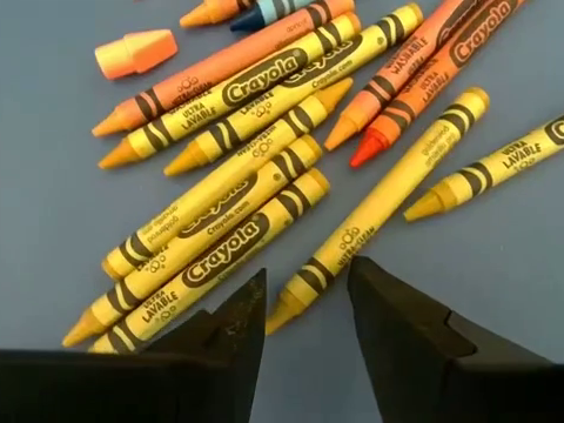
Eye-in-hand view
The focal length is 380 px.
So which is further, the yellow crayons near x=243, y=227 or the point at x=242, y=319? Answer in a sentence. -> In terms of distance to the camera, between the yellow crayons near x=243, y=227 and the point at x=242, y=319 the larger belongs to the yellow crayons near x=243, y=227.
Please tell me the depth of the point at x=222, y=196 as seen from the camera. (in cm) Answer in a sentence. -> From where the picture was taken, the point at x=222, y=196 is about 10.5 cm away.
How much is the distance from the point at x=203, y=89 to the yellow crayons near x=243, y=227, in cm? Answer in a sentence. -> Taking depth into account, the point at x=203, y=89 and the yellow crayons near x=243, y=227 are 4.4 cm apart.
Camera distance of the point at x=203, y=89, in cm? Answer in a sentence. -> The camera is separated from the point at x=203, y=89 by 11.3 cm.
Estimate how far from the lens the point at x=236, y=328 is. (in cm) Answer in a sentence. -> The point at x=236, y=328 lies at roughly 6.7 cm from the camera.
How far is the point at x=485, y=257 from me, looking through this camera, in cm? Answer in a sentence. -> Looking through the camera, the point at x=485, y=257 is about 10.1 cm away.
